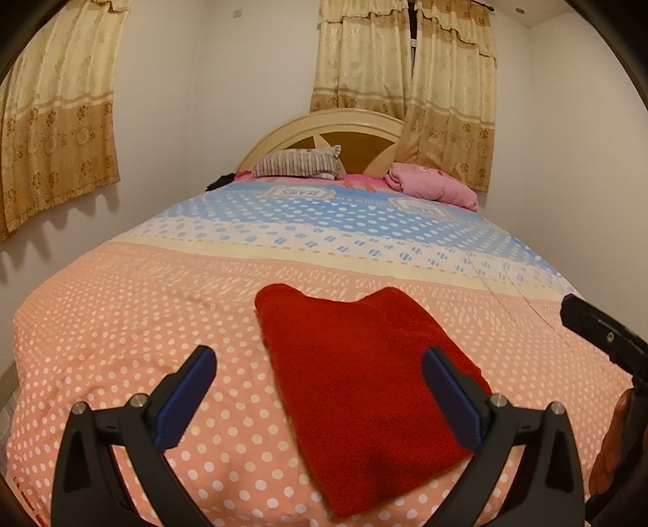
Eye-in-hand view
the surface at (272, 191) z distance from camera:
113.4 cm
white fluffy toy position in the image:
no white fluffy toy visible
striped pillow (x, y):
(300, 163)
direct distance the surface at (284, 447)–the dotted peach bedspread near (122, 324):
28.2 cm
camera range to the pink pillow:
128.5 cm
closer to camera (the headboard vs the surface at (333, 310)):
the surface at (333, 310)
